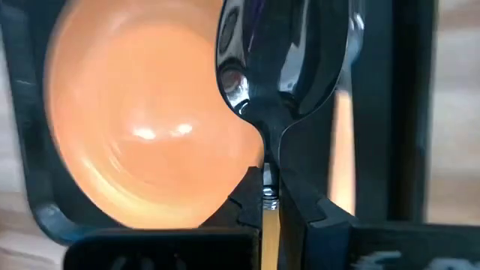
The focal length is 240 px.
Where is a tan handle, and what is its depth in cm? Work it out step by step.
Location: (342, 152)
Opposite edges: (331, 152), (354, 152)
Size in pixels = 354 - 331 = 23 px
True size ≈ 1.8 cm
Depth = focal length · true size / size in pixels = 240 · 1.8 / 23 = 18.8 cm
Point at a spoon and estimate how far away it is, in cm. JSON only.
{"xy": [282, 36], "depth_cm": 9.4}
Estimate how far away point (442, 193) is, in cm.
19.0
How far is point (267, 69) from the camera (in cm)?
9.8
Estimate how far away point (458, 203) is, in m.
0.187
